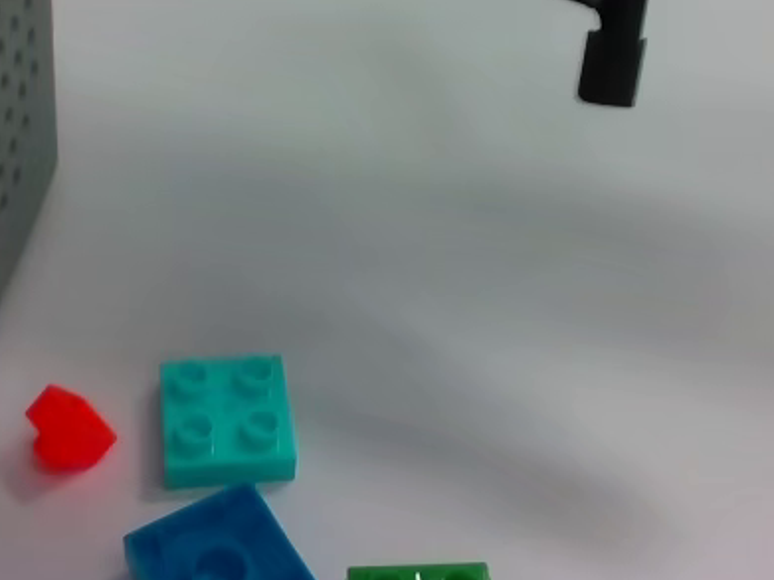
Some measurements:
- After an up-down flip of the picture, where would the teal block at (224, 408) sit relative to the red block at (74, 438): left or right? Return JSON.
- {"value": "right"}
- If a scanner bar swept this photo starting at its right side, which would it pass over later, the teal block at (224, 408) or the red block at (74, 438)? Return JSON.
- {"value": "the red block"}
